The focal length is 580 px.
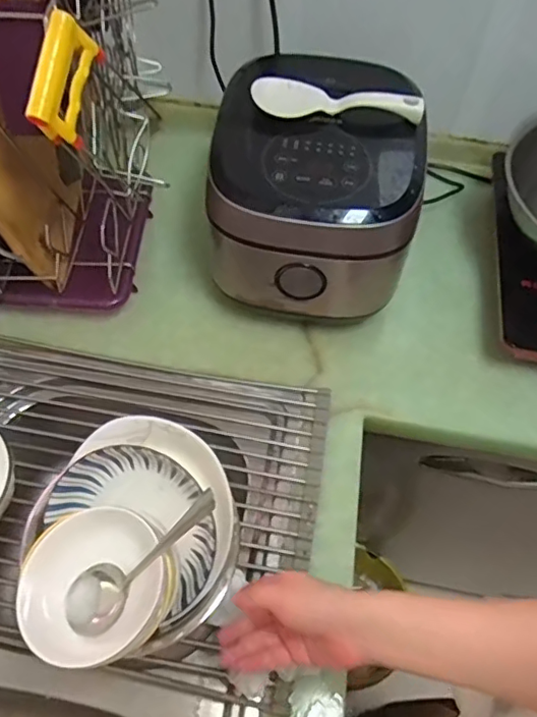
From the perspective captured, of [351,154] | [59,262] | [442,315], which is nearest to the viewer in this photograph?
[351,154]

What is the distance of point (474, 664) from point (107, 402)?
1.569 feet

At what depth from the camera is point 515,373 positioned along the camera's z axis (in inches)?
29.94

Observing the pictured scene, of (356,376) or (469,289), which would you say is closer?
(356,376)

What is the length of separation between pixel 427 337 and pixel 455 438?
15.0 cm

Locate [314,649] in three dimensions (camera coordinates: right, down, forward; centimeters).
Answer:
(3.7, 23.3, 46.2)

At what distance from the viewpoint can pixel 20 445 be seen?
662 mm

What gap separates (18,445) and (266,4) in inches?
27.62

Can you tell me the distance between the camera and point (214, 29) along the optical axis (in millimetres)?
865

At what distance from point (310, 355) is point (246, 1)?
0.53 metres

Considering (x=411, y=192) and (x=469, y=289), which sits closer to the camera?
(x=411, y=192)

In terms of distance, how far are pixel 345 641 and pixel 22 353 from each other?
53.7cm

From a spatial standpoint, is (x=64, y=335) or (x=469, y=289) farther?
(x=469, y=289)

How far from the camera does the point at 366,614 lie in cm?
43.1

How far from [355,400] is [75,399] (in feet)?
1.15

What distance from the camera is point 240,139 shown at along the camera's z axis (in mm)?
655

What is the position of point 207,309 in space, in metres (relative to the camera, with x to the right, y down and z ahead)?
(-0.083, -0.068, 0.792)

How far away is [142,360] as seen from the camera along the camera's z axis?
0.75 m

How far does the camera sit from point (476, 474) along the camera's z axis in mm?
818

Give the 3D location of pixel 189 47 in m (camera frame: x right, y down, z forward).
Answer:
(-0.126, -0.495, 0.917)

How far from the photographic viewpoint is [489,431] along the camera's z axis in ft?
2.35

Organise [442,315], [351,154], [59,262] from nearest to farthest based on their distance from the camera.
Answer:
[351,154], [59,262], [442,315]

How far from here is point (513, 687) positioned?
0.40 metres
